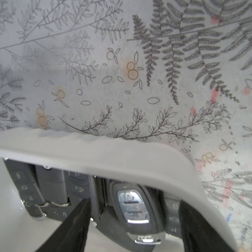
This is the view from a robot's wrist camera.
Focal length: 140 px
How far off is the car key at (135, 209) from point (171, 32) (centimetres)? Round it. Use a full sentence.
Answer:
A straight line from point (171, 32) to the car key at (135, 209) would be 14 cm long.
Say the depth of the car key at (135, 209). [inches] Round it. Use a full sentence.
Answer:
The distance from the camera to the car key at (135, 209) is 5 in.
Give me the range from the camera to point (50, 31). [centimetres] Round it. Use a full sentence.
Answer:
The estimated depth of point (50, 31) from the camera is 13 cm.
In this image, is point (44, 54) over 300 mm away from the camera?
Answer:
no
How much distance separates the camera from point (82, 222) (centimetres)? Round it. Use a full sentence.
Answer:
The depth of point (82, 222) is 8 cm.
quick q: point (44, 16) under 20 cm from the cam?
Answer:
yes
